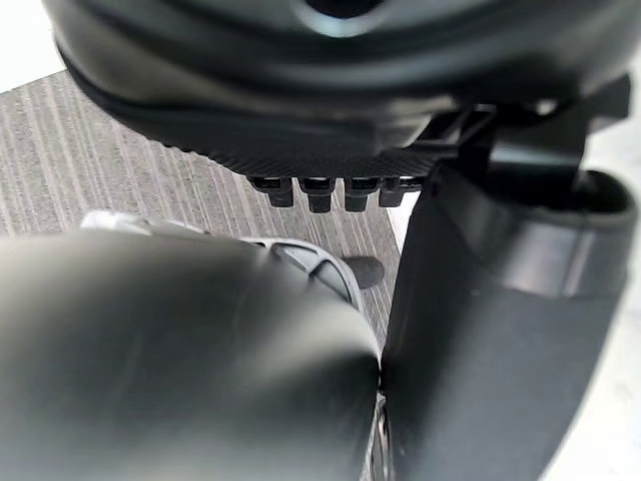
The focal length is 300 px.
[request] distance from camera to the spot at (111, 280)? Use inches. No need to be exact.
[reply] Depth: 3 in.
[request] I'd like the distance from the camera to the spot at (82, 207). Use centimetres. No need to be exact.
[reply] Close to 53 cm.
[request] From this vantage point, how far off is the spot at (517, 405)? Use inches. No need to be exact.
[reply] Its depth is about 2 in.
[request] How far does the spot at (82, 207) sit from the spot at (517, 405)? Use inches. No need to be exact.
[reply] About 27 in.
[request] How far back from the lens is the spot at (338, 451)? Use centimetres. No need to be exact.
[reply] 6 cm, roughly.
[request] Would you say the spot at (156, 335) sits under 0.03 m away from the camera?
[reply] No
